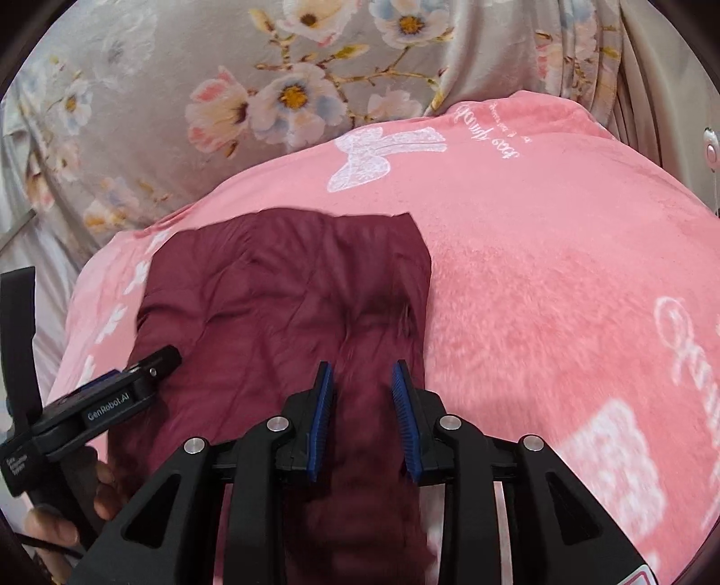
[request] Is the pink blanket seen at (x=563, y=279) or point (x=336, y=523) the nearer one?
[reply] point (x=336, y=523)
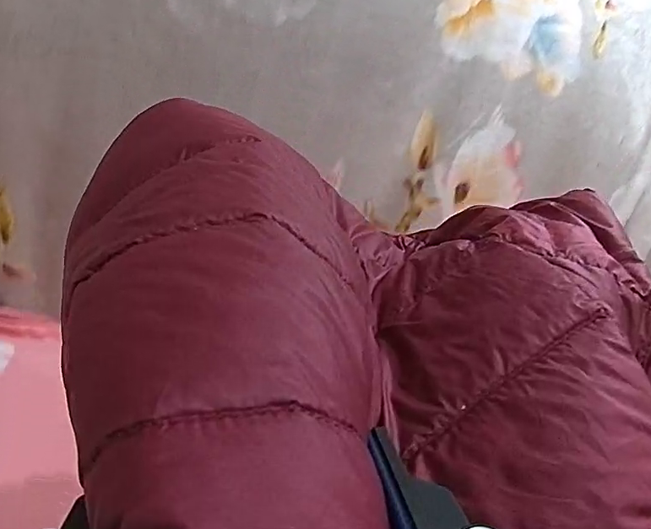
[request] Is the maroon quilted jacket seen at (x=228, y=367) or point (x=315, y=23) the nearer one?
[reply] the maroon quilted jacket seen at (x=228, y=367)
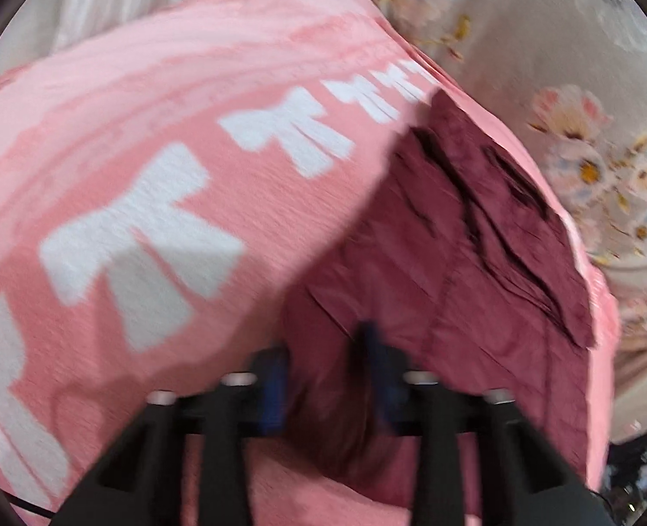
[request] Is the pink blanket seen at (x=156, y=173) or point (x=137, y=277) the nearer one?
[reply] point (x=137, y=277)
